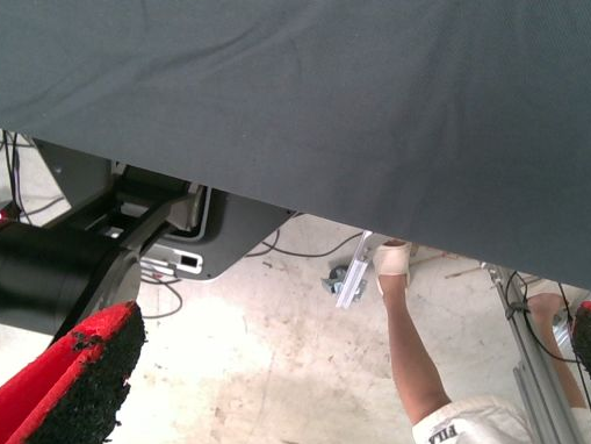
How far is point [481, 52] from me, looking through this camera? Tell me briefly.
I'd say 20.6 centimetres.
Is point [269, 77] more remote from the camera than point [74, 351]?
Yes
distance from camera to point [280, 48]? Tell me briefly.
Looks like 21.8 centimetres.
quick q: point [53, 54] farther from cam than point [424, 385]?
No
